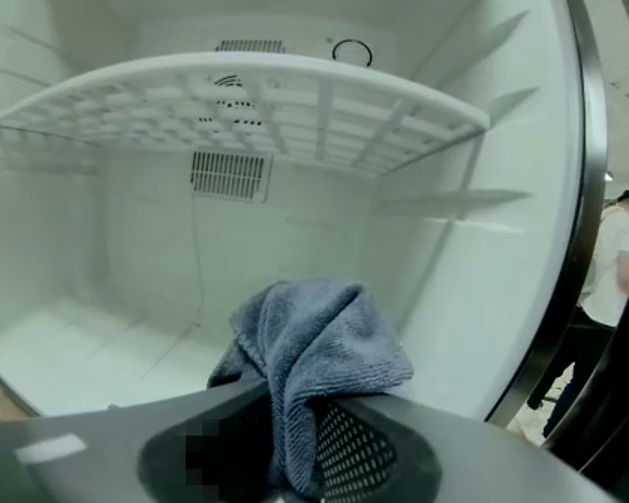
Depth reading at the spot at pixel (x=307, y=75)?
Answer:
7.9 centimetres
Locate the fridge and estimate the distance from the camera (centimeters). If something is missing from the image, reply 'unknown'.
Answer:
(x=98, y=252), 23.6 centimetres
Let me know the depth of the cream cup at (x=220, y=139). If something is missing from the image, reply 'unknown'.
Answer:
unknown
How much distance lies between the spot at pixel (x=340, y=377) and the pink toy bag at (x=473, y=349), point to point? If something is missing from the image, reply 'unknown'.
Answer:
unknown
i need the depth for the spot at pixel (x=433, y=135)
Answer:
10.8 centimetres
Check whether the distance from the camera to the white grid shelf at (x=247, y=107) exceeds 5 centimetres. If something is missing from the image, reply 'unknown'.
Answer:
yes
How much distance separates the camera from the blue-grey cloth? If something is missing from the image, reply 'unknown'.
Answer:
9.4 centimetres
